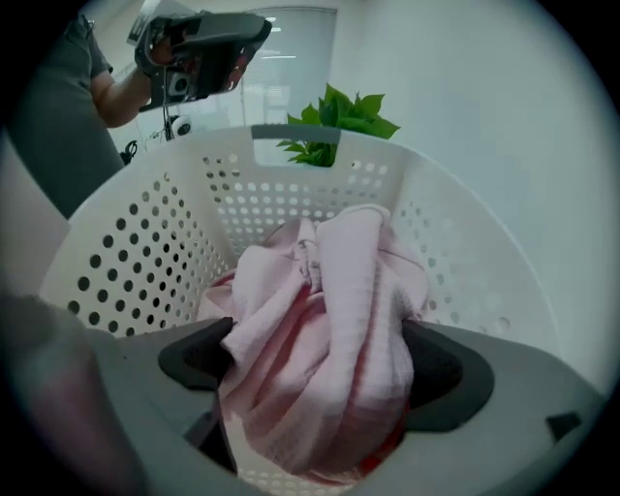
Work out whether the spot at (366,117) or the spot at (307,214) is the more distant one.
(A) the spot at (307,214)
(B) the spot at (366,117)
Answer:
B
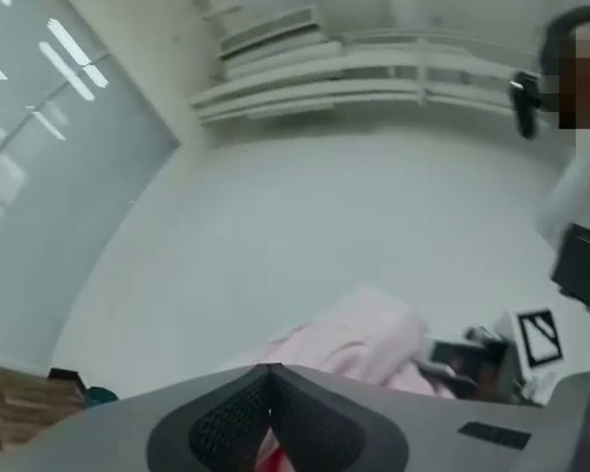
Work out whether the spot at (335,240) or the spot at (365,165) is the more distant one.
(A) the spot at (365,165)
(B) the spot at (335,240)
Answer:
A
